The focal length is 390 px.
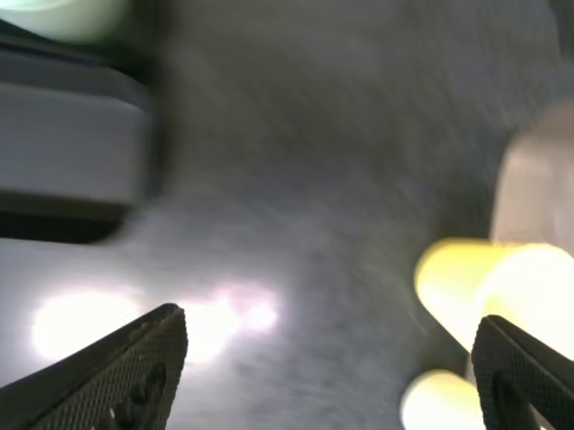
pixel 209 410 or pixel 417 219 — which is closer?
pixel 209 410

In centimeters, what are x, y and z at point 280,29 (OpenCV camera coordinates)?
(-0.4, -11.7, 24.3)

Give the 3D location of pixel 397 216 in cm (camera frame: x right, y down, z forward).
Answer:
(7.9, 0.1, 27.1)

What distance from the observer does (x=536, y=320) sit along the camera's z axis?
0.708 feet

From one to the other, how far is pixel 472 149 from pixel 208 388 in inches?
9.80

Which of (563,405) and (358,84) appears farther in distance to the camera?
(358,84)

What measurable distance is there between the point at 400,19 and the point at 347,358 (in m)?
0.24

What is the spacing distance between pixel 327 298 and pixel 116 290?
0.435 feet

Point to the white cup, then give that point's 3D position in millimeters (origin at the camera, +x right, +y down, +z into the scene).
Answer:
(445, 400), at (106, 124, 251)

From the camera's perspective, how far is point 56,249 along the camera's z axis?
229mm

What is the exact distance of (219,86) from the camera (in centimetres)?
23.9

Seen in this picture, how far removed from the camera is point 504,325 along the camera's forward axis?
3.14 inches

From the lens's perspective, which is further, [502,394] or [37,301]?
[37,301]

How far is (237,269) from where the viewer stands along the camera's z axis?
251 millimetres

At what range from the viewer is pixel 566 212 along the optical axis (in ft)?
0.99

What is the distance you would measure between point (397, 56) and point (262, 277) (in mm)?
175

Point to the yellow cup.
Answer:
(511, 293)

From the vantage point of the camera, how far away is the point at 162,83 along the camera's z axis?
0.23m

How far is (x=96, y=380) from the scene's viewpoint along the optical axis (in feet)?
0.21
